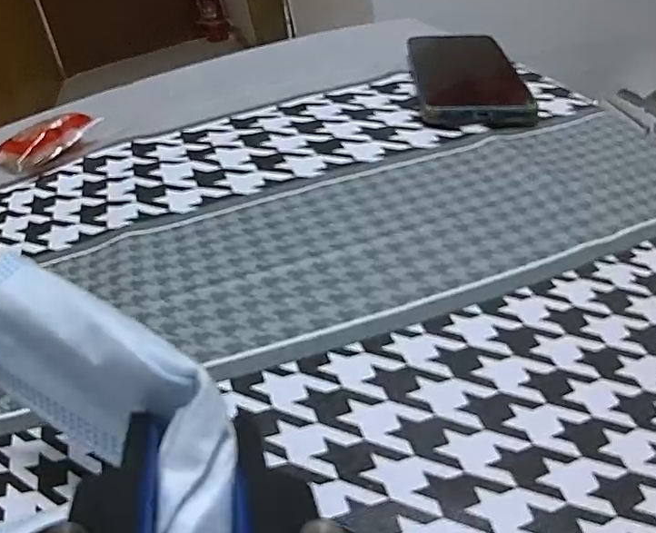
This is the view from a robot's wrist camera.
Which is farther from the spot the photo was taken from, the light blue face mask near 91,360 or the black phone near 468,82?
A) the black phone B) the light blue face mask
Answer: A
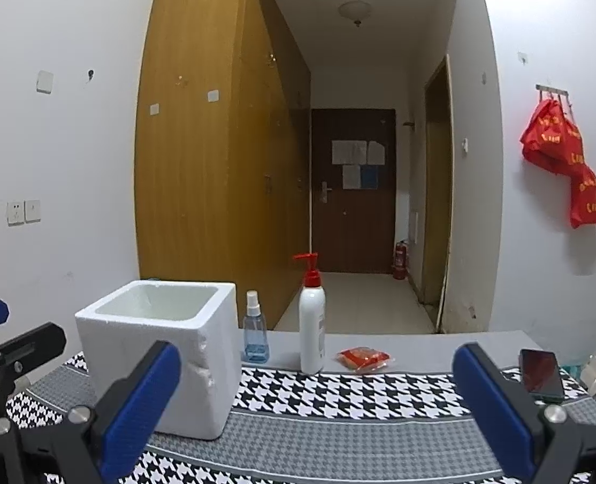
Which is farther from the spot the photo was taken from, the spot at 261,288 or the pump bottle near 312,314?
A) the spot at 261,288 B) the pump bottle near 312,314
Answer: A
